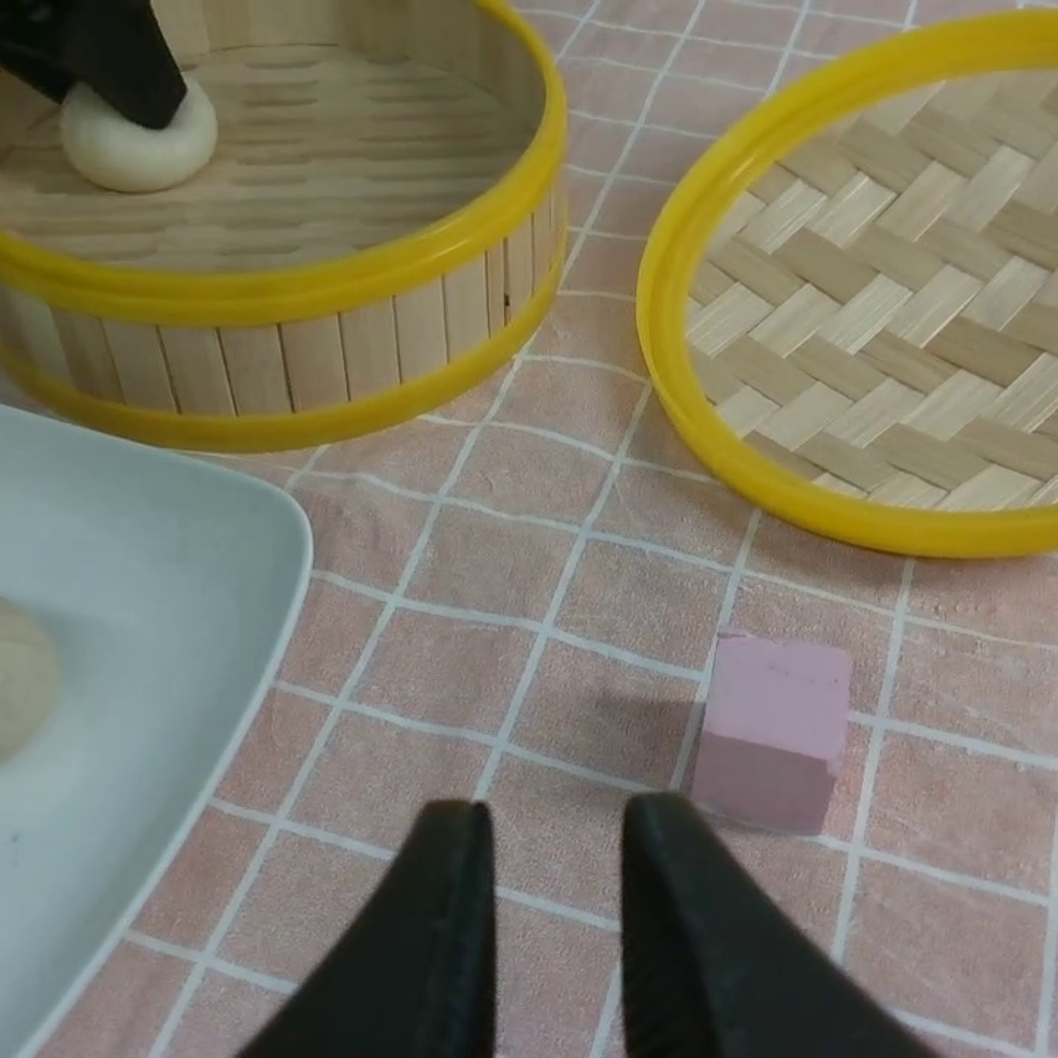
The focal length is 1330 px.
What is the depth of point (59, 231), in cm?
48.3
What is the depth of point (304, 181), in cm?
50.0
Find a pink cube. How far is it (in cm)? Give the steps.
Position in the image: (769, 758)
Edges: (756, 822), (790, 642)
Apparent size = √((790 - 756)² + (822 - 642)²) = 183 px
Actual size ≈ 4.7 cm
Depth = focal length · actual size / apparent size = 1330 · 4.7 / 183 = 34.2 cm
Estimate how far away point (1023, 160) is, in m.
0.468
